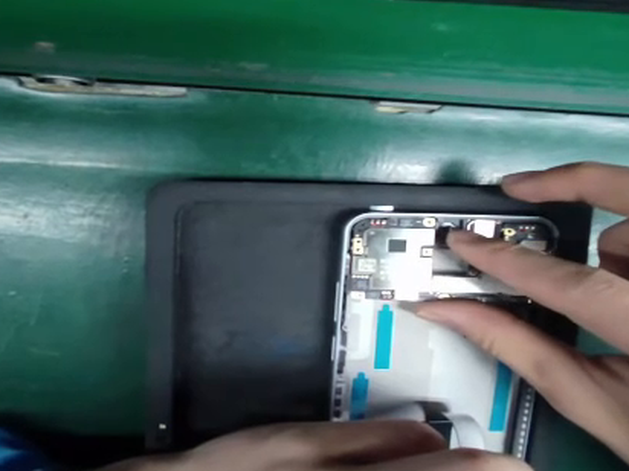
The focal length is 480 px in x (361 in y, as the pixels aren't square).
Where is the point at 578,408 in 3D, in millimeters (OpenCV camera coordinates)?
(76, 68, 153)

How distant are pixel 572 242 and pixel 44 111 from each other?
20.3cm

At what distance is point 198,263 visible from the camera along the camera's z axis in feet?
0.59

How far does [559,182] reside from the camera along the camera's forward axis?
147 mm

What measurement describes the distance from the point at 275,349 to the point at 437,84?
0.502ft

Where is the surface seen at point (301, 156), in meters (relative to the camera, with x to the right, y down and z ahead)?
(-0.006, -0.041, 0.185)

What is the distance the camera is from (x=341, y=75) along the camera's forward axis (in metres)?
0.19

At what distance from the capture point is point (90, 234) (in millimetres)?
183

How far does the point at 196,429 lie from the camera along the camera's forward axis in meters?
0.20

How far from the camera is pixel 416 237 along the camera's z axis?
176 millimetres

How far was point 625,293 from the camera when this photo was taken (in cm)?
13.2

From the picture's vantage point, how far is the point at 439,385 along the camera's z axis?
7.76 inches

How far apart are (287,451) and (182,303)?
7.6cm

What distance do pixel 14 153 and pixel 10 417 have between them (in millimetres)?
151

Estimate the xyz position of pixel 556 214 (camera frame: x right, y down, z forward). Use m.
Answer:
(0.084, -0.010, 0.181)

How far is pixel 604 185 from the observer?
0.453 feet
